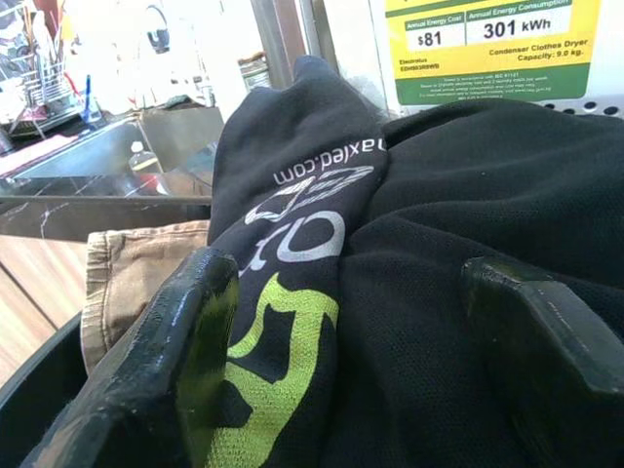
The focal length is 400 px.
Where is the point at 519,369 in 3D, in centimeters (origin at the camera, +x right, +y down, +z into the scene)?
(4.0, 2.6, 7.5)

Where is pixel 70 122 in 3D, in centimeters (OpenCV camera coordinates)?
(-61.4, -28.6, 99.6)

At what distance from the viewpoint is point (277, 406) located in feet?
0.277

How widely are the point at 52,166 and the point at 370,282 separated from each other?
93.5 cm

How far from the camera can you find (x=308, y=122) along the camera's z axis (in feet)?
0.625

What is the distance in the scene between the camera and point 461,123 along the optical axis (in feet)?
0.537

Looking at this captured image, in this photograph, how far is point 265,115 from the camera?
208mm

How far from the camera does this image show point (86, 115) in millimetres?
1006

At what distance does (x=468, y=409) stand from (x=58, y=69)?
1.207 meters

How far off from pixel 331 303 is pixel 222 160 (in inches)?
5.89

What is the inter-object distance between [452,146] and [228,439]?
0.426 ft

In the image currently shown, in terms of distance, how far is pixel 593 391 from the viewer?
5.7 cm

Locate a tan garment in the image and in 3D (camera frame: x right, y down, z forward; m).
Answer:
[127, 274], at (-0.105, 0.022, 0.223)

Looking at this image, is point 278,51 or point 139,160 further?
point 139,160

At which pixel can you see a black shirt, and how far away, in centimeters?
(440, 245), 10.8 centimeters

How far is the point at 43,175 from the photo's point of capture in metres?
0.824

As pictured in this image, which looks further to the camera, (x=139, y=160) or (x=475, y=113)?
(x=139, y=160)

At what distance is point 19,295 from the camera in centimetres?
89.4

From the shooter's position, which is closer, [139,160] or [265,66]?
[265,66]
